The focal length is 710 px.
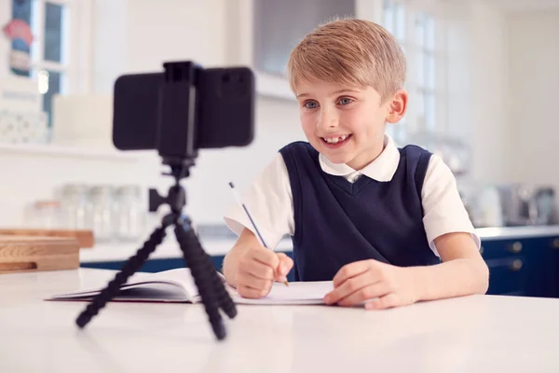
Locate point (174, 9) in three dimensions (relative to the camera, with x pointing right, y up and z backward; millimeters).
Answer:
(-463, 780, -3154)

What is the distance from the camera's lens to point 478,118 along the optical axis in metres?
5.52

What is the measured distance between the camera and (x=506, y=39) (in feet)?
19.2

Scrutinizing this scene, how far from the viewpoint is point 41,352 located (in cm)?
58

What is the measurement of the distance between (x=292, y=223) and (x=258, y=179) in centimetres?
11

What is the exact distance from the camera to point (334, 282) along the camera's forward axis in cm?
88

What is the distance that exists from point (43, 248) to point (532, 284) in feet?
12.3

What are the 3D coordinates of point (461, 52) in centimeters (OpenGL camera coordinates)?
(140, 103, -549)

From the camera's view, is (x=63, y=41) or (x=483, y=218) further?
(x=483, y=218)

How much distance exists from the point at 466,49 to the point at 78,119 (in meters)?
3.60

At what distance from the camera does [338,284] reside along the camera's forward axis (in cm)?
88

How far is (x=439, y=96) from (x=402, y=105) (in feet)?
13.9

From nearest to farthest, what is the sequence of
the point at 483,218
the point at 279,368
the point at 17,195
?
the point at 279,368
the point at 17,195
the point at 483,218

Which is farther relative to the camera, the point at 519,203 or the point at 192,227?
the point at 519,203

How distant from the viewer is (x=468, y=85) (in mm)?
5457

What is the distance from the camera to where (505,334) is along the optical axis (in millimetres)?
682

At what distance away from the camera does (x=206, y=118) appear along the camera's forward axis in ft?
2.06

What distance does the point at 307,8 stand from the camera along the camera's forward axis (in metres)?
3.72

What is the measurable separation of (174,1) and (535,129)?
365 centimetres

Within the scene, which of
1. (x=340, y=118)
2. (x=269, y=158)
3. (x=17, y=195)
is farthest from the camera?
(x=269, y=158)

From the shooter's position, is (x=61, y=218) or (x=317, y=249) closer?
(x=317, y=249)

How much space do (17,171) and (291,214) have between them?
1505mm

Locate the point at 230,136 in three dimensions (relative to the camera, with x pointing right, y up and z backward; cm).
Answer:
(-4, 4, -62)
